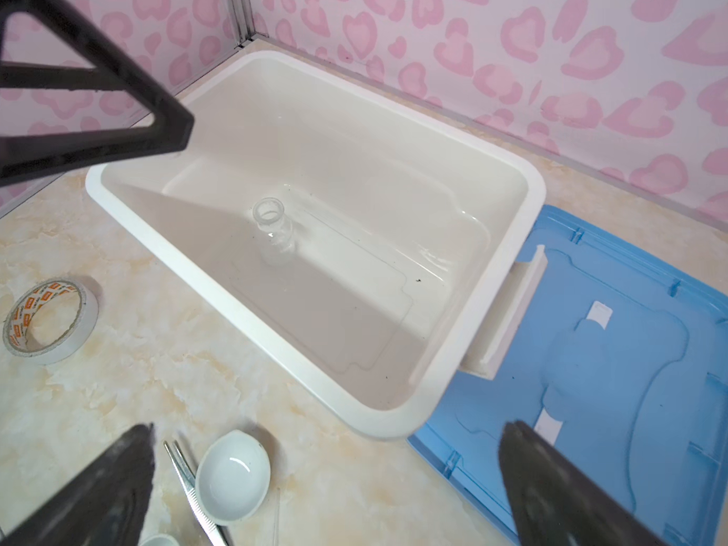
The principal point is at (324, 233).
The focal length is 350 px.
### Taking the point where the gripper's fingers meet when closed as the origin, give the x, y, z location of the blue lid in cm along the camera axes, x right, y down, z forward.
(31.3, 8.0, 25.4)

